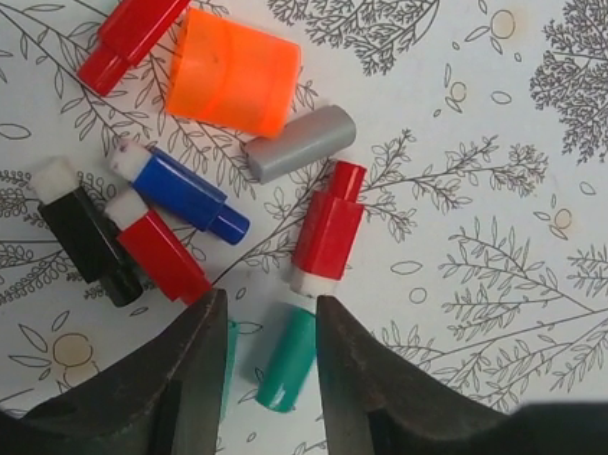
closer to camera: point [252, 12] or point [503, 379]? Return JSON. Answer: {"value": "point [252, 12]"}
closer to camera: point [261, 431] or point [589, 343]? Return JSON. Answer: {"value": "point [261, 431]"}
closer to camera: point [322, 288] or point [392, 418]? Return JSON. Answer: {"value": "point [392, 418]"}
